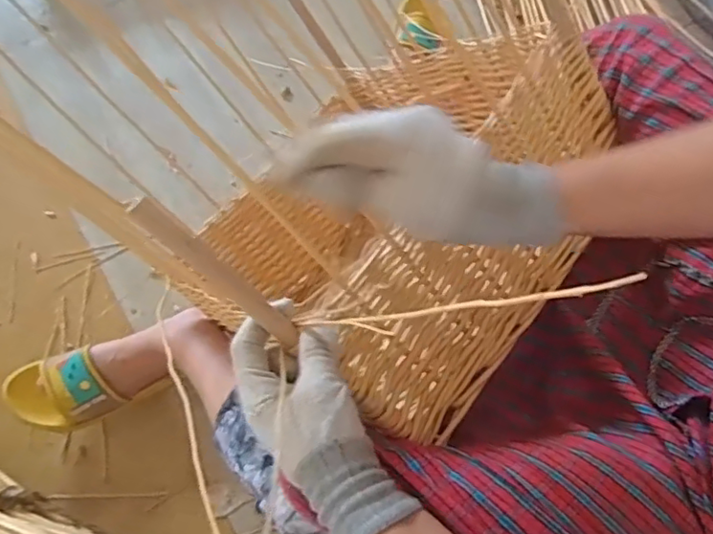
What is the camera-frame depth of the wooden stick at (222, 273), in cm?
38.4
